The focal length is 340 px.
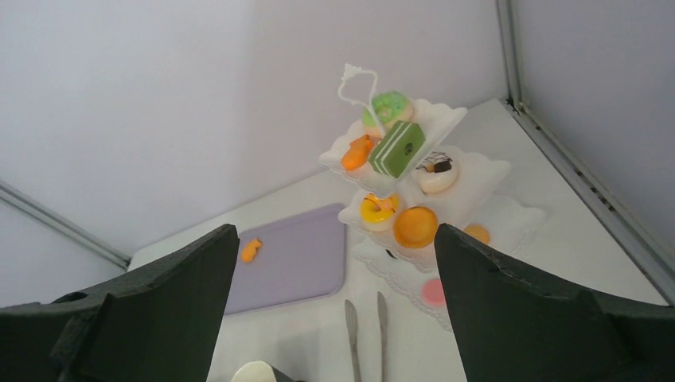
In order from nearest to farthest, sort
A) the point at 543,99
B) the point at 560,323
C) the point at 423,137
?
the point at 560,323 < the point at 423,137 < the point at 543,99

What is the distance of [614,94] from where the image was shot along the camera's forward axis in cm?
44.8

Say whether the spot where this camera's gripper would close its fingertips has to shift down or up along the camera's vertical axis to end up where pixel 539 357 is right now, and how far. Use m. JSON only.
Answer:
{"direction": "down", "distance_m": 0.019}

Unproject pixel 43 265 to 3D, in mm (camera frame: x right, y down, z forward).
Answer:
(-770, 192, 879)

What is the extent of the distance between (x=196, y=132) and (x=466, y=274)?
79.7cm

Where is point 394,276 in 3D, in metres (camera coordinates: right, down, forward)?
(0.093, 0.147, 0.593)

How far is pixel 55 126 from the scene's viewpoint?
75.5 cm

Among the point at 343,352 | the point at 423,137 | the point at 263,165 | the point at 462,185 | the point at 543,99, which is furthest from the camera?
the point at 263,165

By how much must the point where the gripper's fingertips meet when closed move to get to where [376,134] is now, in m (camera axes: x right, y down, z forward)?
(0.049, -0.091, 0.301)

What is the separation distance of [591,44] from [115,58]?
814 millimetres

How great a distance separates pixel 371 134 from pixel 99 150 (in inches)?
27.68

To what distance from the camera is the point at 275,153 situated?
85.4cm

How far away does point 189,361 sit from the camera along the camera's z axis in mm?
99

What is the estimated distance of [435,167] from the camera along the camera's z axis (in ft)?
1.650

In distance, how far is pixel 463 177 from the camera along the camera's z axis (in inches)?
19.69

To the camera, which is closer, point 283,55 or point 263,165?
point 283,55

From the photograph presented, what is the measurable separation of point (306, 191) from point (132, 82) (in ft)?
1.449

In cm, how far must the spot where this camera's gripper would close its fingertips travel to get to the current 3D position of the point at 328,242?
57.0

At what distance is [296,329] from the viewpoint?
2.030 feet

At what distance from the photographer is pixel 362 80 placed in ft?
2.445

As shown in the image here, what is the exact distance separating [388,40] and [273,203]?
475 mm

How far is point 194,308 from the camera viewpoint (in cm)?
10.2

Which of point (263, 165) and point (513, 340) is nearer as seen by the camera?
point (513, 340)

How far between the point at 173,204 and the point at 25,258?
1.195ft

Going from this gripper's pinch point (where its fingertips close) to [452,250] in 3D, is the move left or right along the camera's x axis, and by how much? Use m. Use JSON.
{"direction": "right", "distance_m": 0.043}

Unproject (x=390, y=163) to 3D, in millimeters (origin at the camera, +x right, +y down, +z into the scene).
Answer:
(58, -32, 401)

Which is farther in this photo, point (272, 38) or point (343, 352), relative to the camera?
point (272, 38)
